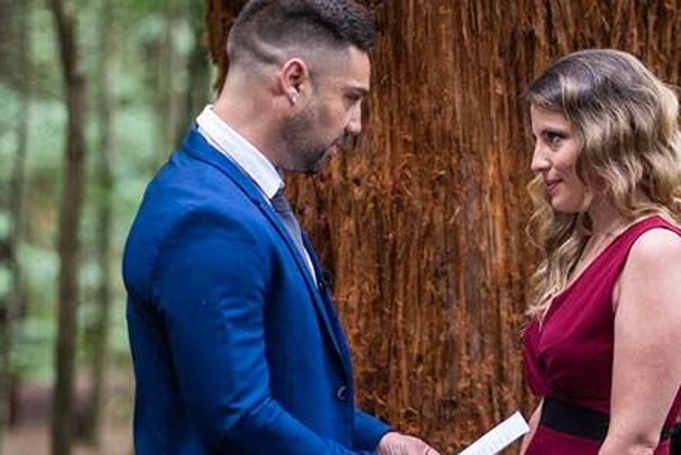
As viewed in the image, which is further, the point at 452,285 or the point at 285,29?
the point at 452,285

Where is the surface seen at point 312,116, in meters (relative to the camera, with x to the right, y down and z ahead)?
(-0.06, -0.24, 2.95)

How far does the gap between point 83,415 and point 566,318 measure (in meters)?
15.2

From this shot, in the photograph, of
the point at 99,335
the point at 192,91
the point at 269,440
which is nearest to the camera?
the point at 269,440

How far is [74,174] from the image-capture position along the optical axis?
7158mm

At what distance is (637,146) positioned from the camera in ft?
9.87

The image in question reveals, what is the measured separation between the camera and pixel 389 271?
4135 millimetres

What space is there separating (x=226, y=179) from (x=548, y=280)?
2.89ft

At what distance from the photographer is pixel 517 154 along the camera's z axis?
408 cm

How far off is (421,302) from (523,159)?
1.73 ft

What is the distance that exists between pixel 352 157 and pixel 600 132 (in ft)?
4.29

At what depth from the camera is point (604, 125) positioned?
300 cm

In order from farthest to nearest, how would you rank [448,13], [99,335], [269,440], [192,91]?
[99,335] > [192,91] > [448,13] > [269,440]

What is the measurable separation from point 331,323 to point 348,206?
126 cm

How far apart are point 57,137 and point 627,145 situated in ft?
43.3

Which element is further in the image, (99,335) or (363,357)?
(99,335)

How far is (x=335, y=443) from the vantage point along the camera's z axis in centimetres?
285

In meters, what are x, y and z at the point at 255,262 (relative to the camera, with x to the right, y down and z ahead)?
(-0.16, 0.07, 2.71)

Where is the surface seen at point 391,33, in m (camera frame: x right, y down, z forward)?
(0.15, -0.58, 4.12)

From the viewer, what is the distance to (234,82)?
2.97m

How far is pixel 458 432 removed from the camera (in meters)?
4.03

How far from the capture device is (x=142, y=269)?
2.75 metres

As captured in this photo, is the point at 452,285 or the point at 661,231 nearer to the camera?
the point at 661,231
